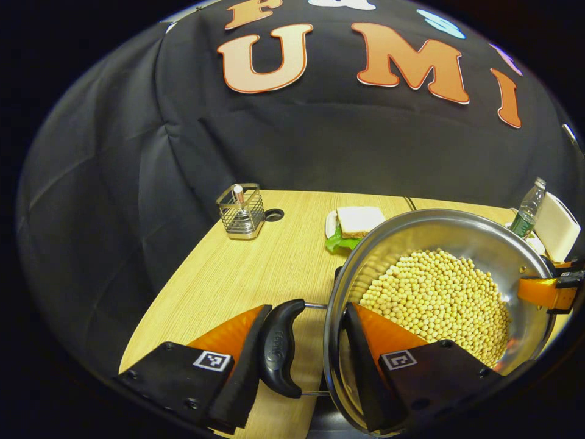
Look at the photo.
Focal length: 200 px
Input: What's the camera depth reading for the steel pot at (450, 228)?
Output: around 16.8 cm
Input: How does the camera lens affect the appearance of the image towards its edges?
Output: The wide-angle lens produces a curved, fisheye distortion with dark corners.
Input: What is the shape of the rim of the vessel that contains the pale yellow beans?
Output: Round
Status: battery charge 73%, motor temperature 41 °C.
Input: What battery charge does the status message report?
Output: 73%
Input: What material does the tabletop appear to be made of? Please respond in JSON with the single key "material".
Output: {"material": "wood"}
